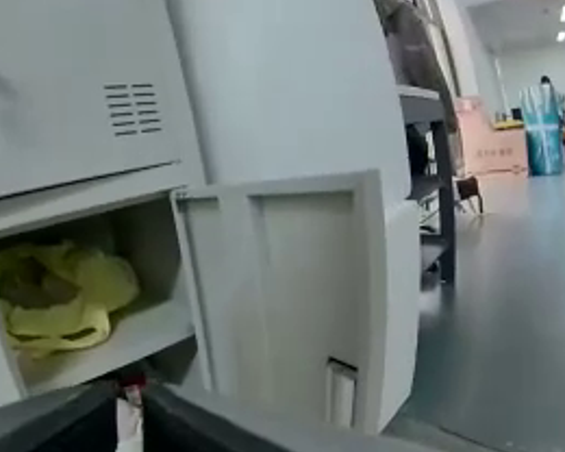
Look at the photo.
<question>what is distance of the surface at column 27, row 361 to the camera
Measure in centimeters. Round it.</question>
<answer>approximately 34 centimeters</answer>
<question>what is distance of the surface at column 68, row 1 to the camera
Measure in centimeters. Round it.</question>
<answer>approximately 27 centimeters</answer>
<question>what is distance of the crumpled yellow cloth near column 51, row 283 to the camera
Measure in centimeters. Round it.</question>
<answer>approximately 45 centimeters</answer>
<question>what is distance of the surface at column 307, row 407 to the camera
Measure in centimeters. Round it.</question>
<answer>approximately 34 centimeters</answer>
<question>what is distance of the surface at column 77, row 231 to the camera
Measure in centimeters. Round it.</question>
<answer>approximately 58 centimeters</answer>
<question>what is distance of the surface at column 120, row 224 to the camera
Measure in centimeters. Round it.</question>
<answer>approximately 62 centimeters</answer>
